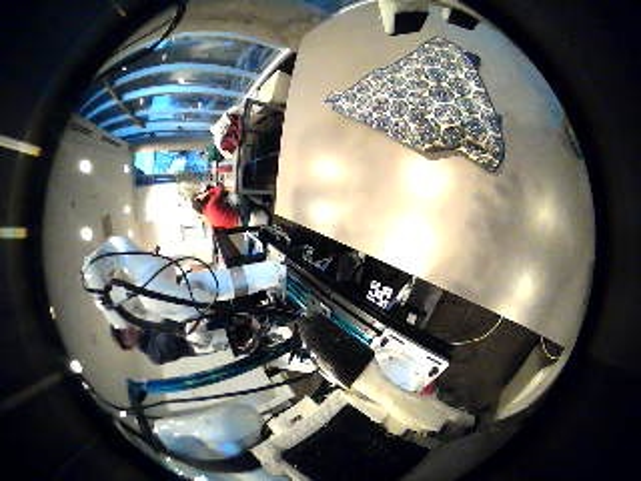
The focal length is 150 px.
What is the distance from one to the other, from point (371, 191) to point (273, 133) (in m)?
2.256

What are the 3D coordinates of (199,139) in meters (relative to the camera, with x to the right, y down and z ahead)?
(-4.033, -3.290, 3.618)

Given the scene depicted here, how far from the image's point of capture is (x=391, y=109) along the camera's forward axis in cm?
20.0

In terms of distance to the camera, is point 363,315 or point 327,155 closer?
point 363,315

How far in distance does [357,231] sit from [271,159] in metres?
2.102

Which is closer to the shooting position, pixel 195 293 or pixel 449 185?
pixel 449 185

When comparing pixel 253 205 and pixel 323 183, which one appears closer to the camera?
pixel 323 183

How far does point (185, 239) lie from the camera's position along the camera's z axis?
441.3 centimetres

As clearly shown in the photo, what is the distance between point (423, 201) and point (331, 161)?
0.794ft

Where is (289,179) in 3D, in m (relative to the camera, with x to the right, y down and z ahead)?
(-0.106, -0.206, 0.515)

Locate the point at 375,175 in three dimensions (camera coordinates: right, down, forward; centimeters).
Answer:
(11.3, -12.4, 28.1)

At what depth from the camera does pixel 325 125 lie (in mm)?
358

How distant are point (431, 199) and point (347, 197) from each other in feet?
0.591

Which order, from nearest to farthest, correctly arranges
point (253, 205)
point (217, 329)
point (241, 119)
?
point (217, 329) < point (241, 119) < point (253, 205)

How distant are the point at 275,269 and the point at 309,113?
0.526 metres

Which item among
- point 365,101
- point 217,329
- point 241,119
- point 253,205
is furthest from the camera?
point 253,205

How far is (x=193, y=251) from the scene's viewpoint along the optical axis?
470.1 centimetres

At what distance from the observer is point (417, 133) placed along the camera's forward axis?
0.175m

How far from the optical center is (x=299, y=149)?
1.493ft

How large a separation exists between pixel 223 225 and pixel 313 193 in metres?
1.742

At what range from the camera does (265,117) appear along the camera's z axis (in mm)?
2081

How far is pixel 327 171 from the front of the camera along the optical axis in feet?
1.236

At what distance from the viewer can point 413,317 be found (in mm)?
522
